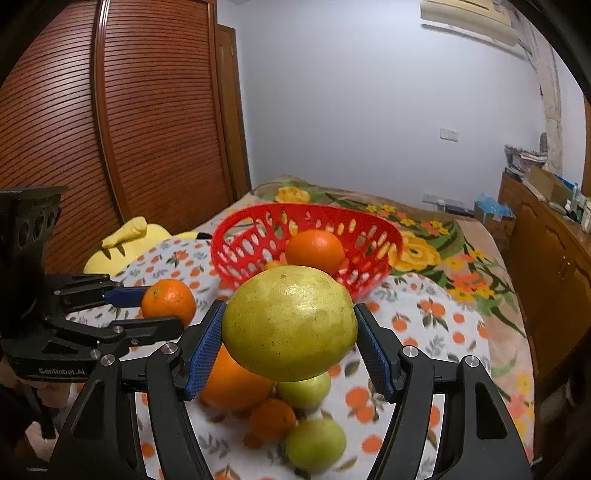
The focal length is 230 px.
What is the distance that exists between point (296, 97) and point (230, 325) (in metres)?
2.218

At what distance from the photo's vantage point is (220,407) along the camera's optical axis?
6.45 inches

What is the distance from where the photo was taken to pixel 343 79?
1.541 m

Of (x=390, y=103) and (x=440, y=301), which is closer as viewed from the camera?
(x=440, y=301)

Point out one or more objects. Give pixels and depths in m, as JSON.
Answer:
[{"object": "basket", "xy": [306, 240], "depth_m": 0.330}, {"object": "slatted wardrobe", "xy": [110, 129], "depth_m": 0.595}, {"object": "big yellow-green pomelo", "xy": [290, 323], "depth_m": 0.084}]

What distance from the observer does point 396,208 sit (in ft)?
3.906

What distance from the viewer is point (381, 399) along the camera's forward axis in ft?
0.604

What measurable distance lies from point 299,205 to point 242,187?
2.130 m

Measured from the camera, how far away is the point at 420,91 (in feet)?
4.301

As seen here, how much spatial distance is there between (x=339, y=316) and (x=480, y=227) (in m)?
1.379

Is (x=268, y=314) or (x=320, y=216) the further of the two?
(x=320, y=216)

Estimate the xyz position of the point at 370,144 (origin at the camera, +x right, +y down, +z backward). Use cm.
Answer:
(71.4, -88.7, -178.5)

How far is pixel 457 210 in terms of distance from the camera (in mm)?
1601

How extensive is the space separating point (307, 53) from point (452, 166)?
64.23 inches

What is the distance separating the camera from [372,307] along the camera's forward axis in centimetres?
29.9

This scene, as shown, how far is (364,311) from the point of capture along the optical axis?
0.331 ft

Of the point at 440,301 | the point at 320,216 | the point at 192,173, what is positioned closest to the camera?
the point at 440,301

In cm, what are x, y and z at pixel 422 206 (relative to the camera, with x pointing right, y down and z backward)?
(124.0, -35.5, -185.9)
